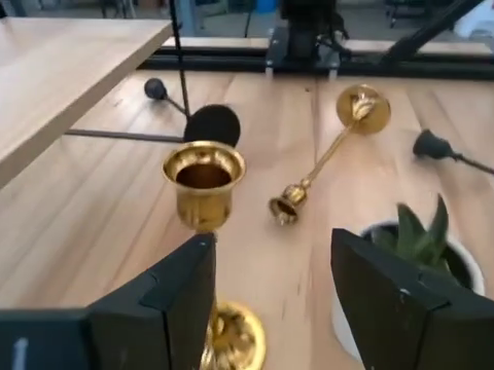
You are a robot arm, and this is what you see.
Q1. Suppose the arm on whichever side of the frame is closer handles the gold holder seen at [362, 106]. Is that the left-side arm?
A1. No.

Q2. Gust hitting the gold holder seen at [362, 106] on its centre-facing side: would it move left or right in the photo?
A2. Right.

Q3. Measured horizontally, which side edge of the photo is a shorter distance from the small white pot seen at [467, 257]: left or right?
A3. Right.

